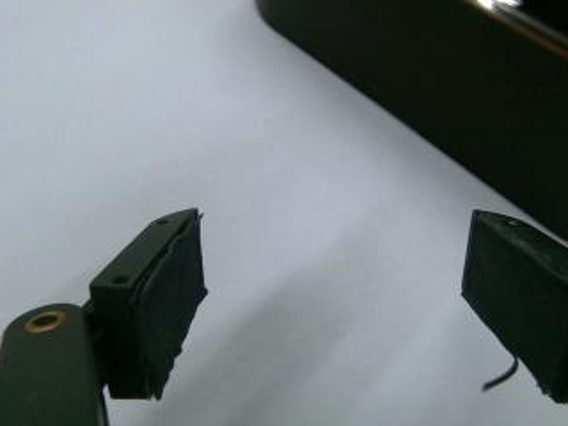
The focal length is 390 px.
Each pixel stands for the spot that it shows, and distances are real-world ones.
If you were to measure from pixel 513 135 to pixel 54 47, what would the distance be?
8.67 inches

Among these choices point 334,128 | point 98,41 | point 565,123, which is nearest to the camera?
point 565,123

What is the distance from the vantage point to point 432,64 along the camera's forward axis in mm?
151

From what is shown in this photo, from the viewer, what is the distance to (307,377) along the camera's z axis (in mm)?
127

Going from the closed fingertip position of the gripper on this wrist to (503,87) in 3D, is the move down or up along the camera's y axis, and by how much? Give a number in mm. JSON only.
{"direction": "up", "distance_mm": 53}

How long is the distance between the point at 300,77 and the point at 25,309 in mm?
153

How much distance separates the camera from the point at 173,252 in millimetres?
80

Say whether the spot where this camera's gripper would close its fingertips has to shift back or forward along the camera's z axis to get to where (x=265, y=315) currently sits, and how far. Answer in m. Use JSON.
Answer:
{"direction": "forward", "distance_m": 0.024}

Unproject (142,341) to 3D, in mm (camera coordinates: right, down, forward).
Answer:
(-24, 22, 67)

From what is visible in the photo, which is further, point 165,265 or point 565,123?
point 565,123

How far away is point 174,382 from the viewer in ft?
0.412

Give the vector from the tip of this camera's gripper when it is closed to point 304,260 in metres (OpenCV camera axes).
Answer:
(-0.006, 0.010, 0.035)

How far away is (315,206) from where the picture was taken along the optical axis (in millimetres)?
159

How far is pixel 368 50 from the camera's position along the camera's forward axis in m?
0.172

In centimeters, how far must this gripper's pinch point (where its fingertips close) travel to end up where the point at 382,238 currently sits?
4.7

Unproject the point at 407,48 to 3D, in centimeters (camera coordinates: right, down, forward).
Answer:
(5.1, -6.7, 15.5)

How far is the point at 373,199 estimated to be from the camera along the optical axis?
16.2 cm

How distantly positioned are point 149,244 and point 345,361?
82 mm

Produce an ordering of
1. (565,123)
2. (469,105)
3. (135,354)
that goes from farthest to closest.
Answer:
(469,105)
(565,123)
(135,354)

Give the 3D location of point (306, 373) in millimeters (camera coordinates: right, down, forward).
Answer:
(8, 53, 128)

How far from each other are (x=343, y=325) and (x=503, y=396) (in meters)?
0.058

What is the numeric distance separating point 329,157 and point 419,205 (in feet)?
0.146

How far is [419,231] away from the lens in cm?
15.5

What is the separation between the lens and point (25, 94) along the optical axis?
184 millimetres

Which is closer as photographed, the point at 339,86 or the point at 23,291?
the point at 23,291

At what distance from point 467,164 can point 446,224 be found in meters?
0.031
